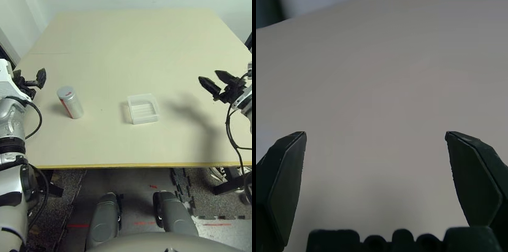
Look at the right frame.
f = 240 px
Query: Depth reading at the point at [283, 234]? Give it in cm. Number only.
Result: 8.3
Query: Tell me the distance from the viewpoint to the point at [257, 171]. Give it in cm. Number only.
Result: 8.2
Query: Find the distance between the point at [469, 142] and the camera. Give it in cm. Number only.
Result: 10.7
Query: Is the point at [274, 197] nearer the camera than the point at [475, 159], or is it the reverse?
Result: point at [274, 197]
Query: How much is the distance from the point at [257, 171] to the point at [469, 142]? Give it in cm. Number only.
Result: 8.5
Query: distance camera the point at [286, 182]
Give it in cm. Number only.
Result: 9.0
